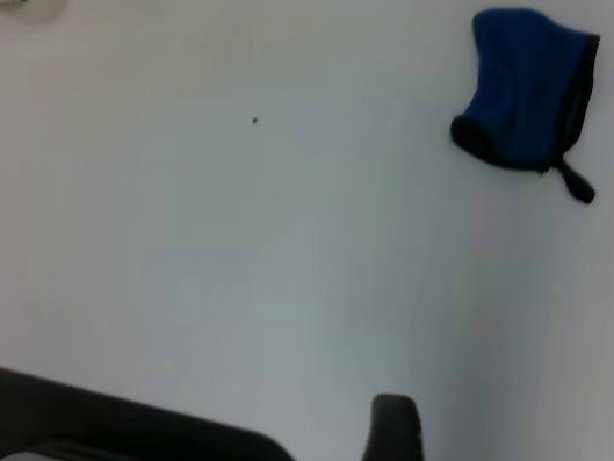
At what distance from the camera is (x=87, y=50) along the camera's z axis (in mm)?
568

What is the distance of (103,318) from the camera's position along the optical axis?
1.819ft

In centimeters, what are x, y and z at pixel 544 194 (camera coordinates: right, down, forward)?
(18.3, -2.8, 54.4)

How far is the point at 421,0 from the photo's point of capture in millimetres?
559

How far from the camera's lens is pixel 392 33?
55.8 cm

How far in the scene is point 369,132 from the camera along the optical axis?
553 millimetres

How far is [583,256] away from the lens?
54.0 cm

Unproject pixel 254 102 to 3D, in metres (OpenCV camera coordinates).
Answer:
(-0.041, -0.100, 0.559)

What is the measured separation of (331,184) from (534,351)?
0.661 ft

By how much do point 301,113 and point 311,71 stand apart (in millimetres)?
34

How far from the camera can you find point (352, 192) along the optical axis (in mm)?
551

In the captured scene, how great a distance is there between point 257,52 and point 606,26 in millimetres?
271

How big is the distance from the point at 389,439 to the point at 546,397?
0.473m

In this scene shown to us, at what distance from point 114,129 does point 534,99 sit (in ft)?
1.063

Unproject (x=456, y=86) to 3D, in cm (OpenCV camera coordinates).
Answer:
(11.6, -11.2, 55.3)

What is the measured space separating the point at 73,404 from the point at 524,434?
0.347m

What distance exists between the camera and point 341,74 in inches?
21.95

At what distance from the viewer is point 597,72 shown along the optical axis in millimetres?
549
